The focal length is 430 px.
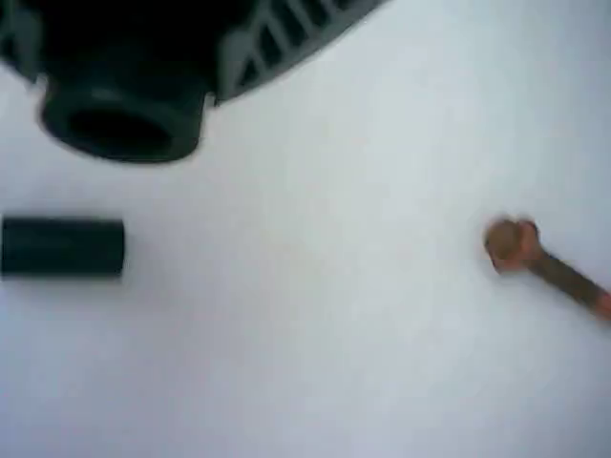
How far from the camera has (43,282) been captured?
0.350 metres

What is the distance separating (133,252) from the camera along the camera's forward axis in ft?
1.118

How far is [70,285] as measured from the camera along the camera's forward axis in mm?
345
